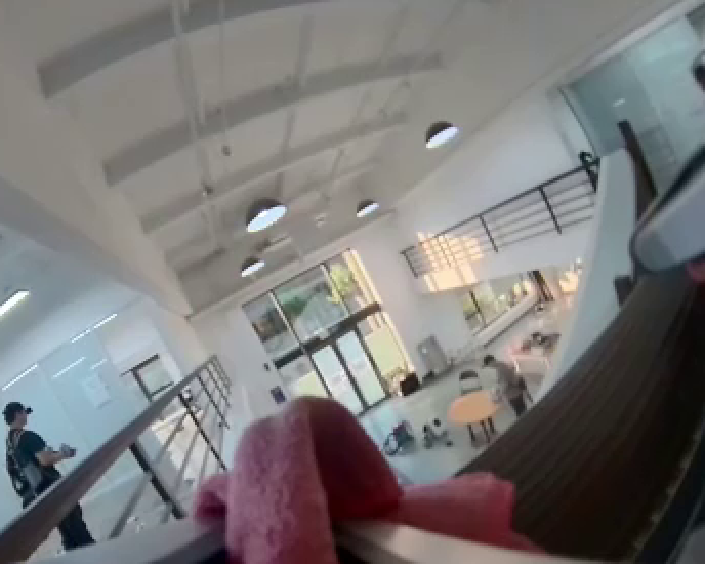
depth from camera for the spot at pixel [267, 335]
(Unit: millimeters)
7599 millimeters.

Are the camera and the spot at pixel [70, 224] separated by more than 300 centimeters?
Nope.

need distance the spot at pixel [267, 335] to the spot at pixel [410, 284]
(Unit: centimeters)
437.4 centimeters.

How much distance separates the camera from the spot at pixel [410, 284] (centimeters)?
925.3 centimeters.

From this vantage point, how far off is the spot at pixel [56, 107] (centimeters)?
184.3 centimeters.

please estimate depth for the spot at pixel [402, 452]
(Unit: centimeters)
589.0 centimeters.

